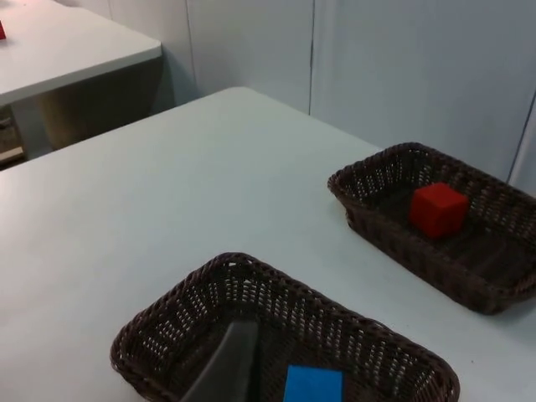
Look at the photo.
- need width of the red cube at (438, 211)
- 74 mm.
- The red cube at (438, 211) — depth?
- 649 mm.
